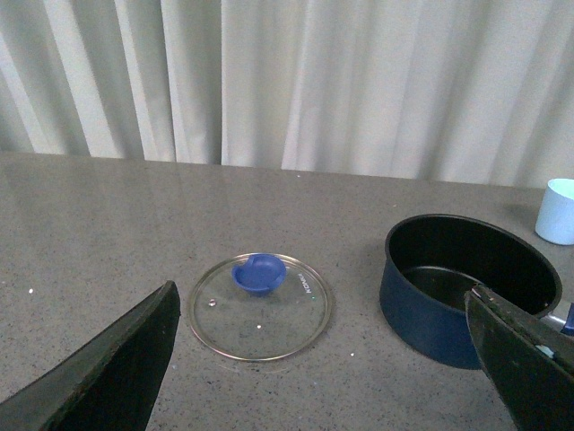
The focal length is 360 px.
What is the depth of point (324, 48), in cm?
62.5
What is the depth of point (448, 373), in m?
0.350
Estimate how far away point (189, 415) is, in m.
0.310
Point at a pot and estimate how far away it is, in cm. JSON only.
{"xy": [441, 255], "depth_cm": 46.8}
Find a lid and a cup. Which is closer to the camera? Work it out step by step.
Lid: at (260, 307), depth ~ 42.1 cm
Cup: at (554, 224), depth ~ 53.0 cm
Compare the depths: 42.1 < 53.0
Closer to the camera: lid
